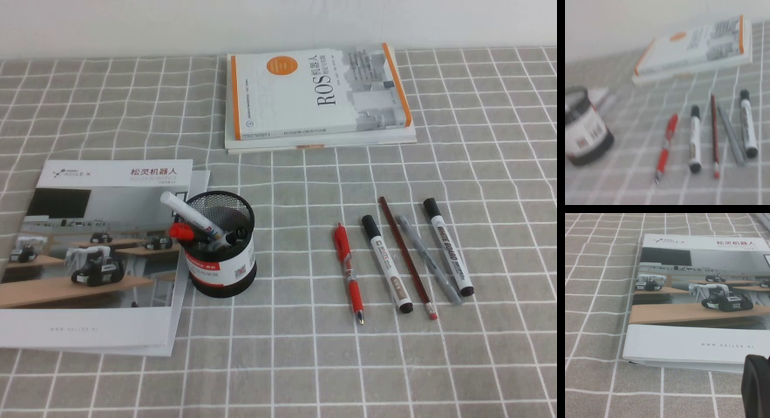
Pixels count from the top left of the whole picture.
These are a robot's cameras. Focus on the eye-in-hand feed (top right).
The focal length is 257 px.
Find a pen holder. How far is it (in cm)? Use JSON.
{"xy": [584, 128], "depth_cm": 41.7}
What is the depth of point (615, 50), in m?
0.891
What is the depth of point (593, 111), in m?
0.435
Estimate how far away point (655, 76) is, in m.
0.615
